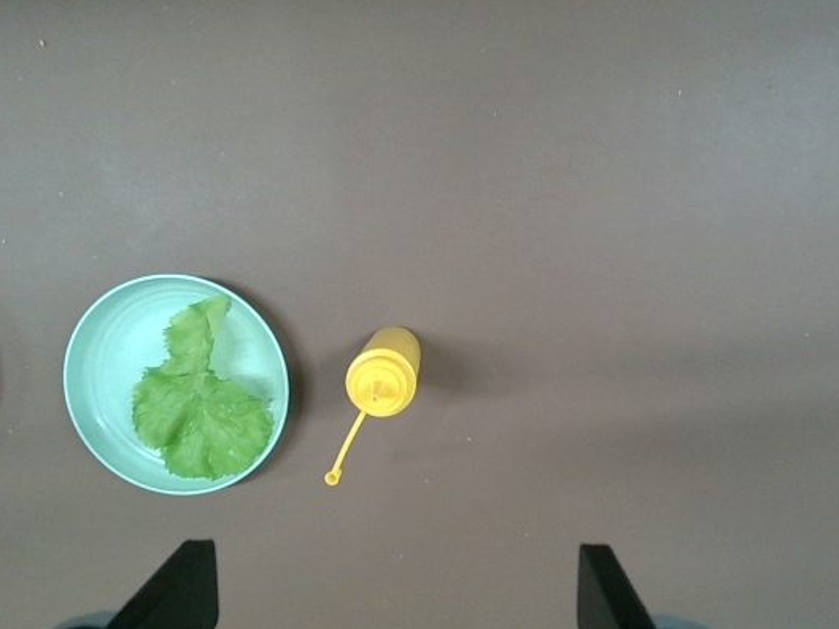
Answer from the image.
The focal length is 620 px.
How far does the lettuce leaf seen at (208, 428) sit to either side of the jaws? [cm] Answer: left 19.7 centimeters
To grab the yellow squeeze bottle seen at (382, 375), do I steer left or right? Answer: left
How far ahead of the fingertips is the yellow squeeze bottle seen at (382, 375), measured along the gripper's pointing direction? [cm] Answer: 24.8 centimeters
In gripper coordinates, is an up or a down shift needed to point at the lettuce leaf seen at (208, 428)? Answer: down
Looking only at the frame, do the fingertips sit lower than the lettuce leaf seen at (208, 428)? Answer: yes
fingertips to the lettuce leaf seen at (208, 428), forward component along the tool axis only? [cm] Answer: 38.5 centimeters
